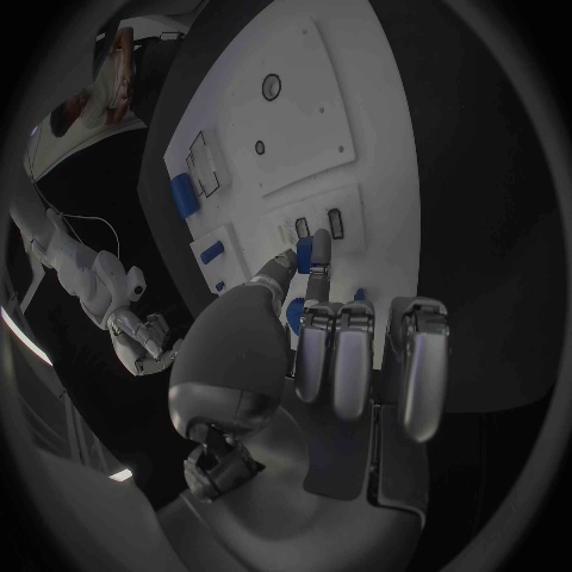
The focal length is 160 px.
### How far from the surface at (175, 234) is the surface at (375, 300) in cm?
About 42.4 cm

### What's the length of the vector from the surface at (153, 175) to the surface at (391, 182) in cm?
About 47.6 cm

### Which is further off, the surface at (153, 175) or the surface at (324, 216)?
The surface at (153, 175)

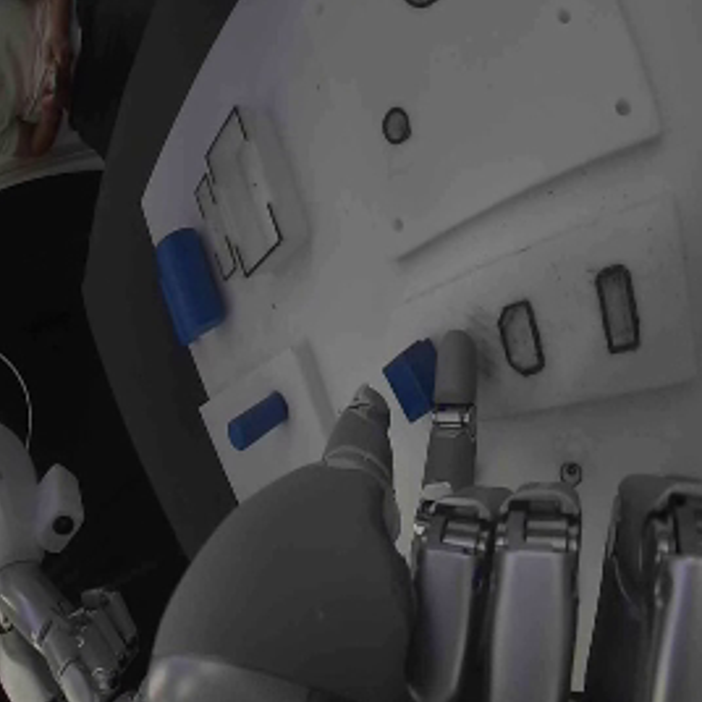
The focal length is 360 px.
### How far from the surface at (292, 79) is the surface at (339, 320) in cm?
About 10.0 cm

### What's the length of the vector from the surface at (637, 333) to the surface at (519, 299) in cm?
About 4.1 cm

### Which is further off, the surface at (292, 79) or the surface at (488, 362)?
The surface at (292, 79)

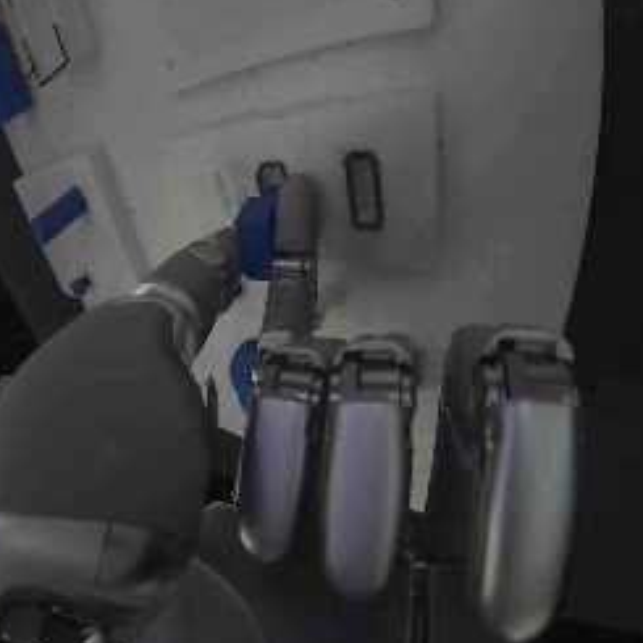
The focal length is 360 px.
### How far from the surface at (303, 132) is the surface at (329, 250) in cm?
About 3.7 cm

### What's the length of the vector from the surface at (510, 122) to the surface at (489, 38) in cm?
About 2.0 cm

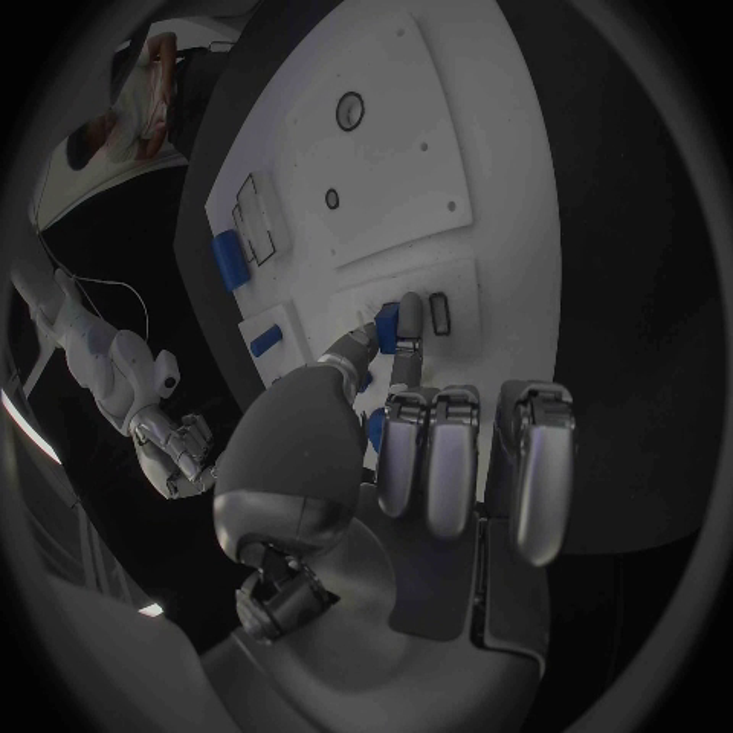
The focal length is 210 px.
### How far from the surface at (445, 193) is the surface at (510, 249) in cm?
About 4.2 cm

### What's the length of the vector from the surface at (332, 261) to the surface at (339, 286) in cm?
About 1.9 cm

